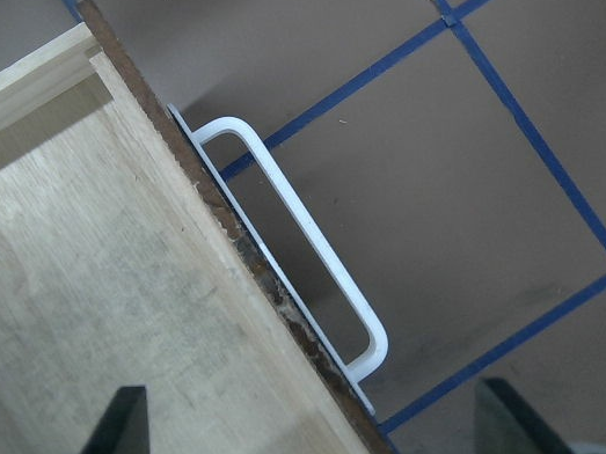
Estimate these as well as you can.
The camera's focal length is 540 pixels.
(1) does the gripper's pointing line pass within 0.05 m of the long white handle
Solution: nope
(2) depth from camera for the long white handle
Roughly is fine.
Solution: 0.30 m
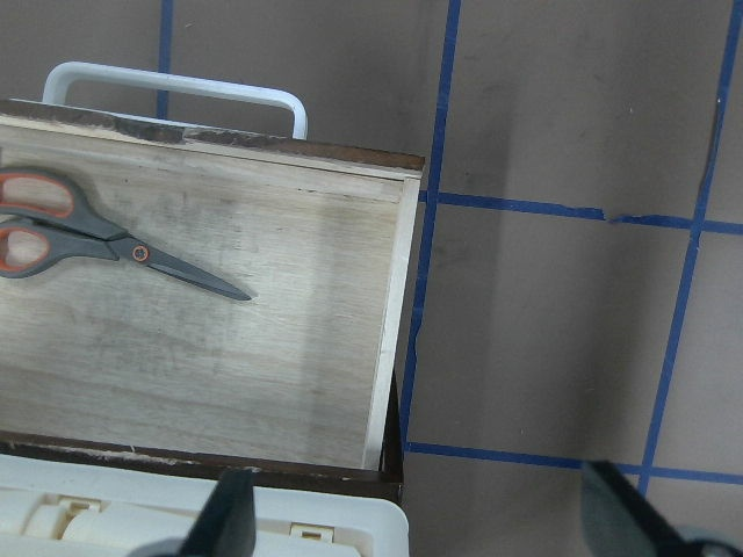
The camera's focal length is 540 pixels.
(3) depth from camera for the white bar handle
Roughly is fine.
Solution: 0.34 m
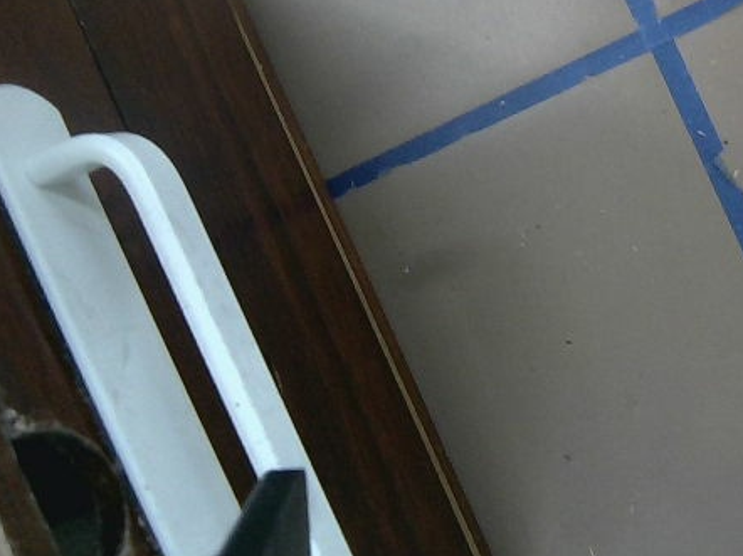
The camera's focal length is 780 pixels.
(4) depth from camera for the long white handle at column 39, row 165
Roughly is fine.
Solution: 0.20 m
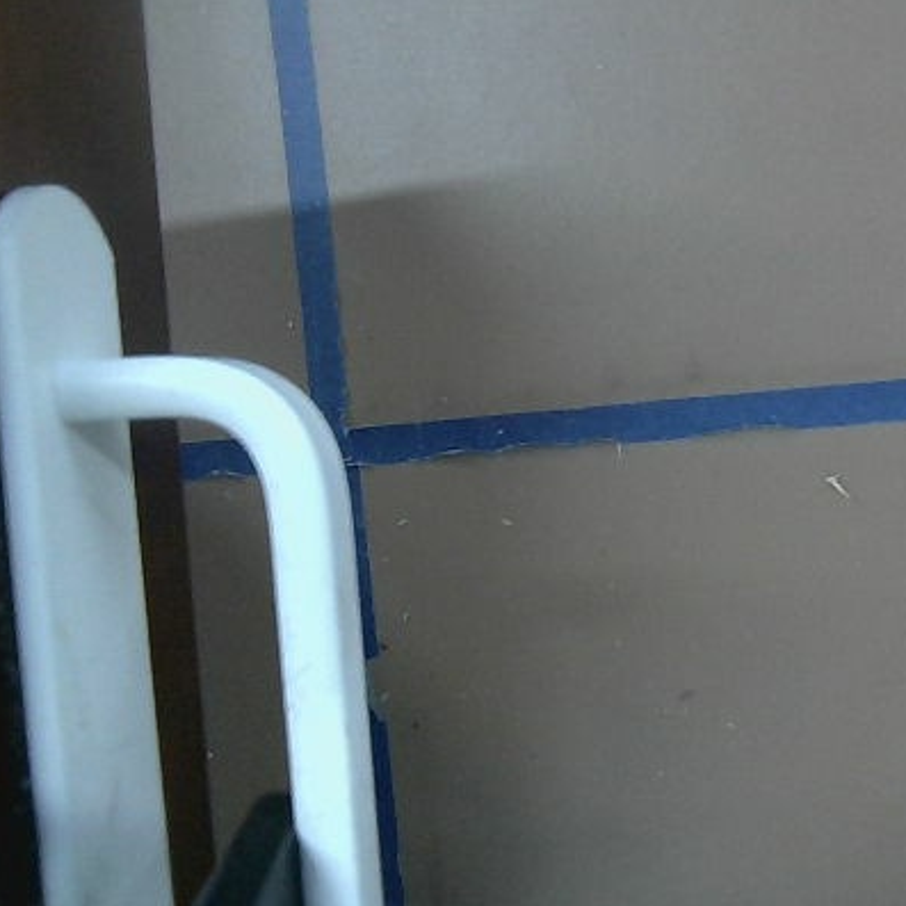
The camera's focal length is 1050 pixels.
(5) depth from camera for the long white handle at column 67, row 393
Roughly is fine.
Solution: 0.13 m
